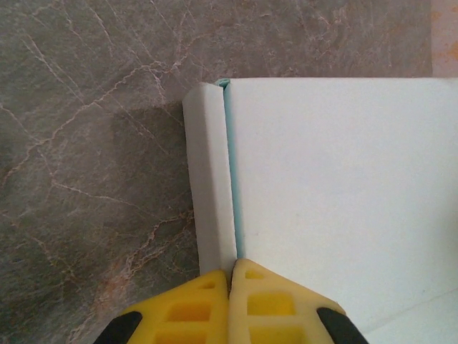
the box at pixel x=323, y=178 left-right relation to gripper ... right
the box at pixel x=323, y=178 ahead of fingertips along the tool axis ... 48 millimetres
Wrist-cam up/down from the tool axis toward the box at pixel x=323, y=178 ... up
